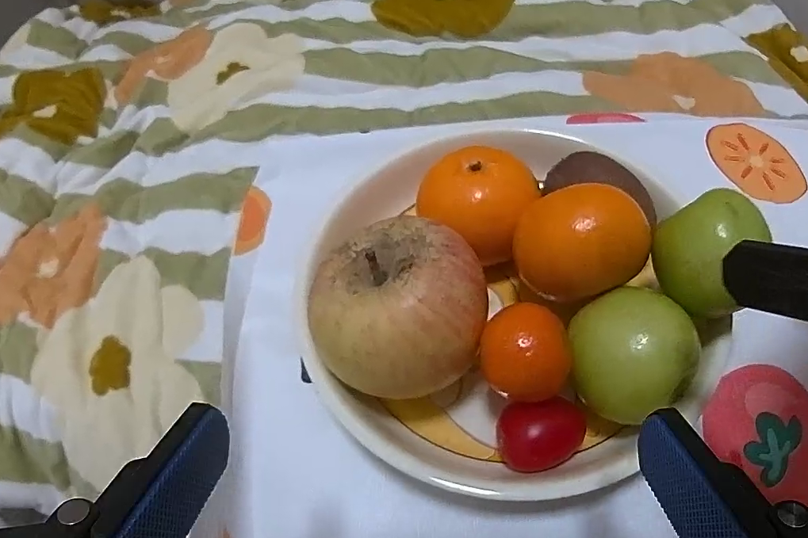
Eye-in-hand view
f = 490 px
Operator: Would shifting the red-yellow apple a little to the right in the picture bring it closer to the small tangerine at column 524, row 351 there?
Robot: yes
Operator: Were the cherry tomato at column 539, row 434 swapped with the red-yellow apple, would the cherry tomato at column 539, row 434 move toward the left side of the frame?
Robot: yes
Operator: If this photo were printed on thin paper and viewed from the front, which side would the cherry tomato at column 539, row 434 be on, right or left?
Robot: right
